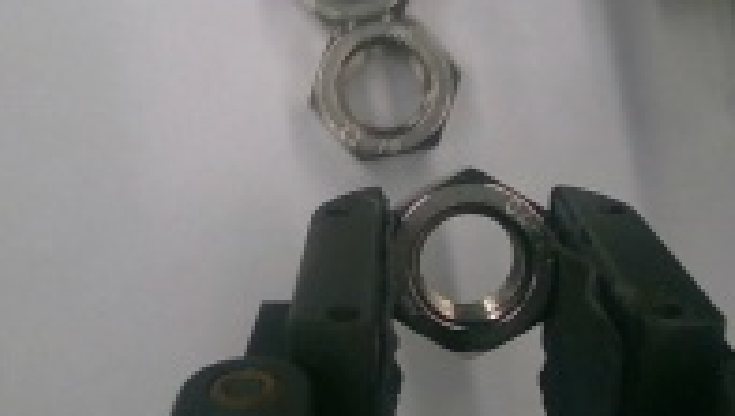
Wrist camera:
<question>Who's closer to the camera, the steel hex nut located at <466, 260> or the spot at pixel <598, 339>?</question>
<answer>The spot at pixel <598, 339>.</answer>
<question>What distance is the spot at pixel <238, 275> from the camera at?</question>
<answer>About 14 cm.</answer>
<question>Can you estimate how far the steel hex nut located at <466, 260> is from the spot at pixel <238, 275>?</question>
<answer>About 4 cm.</answer>
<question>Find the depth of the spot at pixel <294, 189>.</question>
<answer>About 14 cm.</answer>
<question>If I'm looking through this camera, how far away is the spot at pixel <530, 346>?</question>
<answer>About 14 cm.</answer>
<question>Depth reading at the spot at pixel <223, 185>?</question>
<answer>About 14 cm.</answer>
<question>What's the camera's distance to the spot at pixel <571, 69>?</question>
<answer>About 13 cm.</answer>
